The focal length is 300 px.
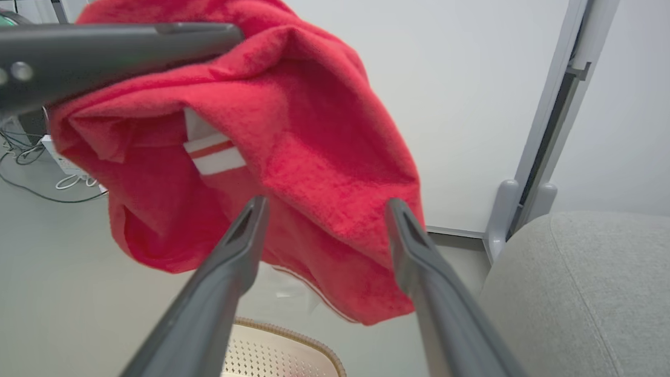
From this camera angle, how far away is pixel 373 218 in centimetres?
11.6

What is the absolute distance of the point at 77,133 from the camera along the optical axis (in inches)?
3.45

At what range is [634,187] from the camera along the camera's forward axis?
61.8cm

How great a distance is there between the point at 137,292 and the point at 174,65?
79.9 centimetres

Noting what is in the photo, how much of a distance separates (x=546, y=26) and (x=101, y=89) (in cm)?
67.5

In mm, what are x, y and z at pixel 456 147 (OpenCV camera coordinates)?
(273, -93, 668)

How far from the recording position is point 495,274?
461mm

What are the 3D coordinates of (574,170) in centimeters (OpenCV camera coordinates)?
(52.2, -3.8, 63.6)

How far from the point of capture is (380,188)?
0.12 m

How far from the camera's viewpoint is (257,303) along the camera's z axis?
677 millimetres

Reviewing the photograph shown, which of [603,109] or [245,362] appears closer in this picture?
[245,362]

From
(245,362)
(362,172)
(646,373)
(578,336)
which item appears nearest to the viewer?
(362,172)

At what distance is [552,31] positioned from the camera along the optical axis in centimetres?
52.0

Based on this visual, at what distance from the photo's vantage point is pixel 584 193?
25.77 inches

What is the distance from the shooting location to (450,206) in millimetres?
750

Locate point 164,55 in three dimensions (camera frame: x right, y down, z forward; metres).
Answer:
(-0.053, -0.041, 0.088)

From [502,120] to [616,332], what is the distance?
0.47 m

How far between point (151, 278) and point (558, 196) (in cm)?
101.0

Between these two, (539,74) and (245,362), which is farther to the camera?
(539,74)

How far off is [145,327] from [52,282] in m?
0.34

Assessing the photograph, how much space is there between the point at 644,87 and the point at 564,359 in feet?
1.85

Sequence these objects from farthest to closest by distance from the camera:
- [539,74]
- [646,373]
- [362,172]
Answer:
1. [539,74]
2. [646,373]
3. [362,172]

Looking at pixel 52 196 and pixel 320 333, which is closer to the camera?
pixel 320 333
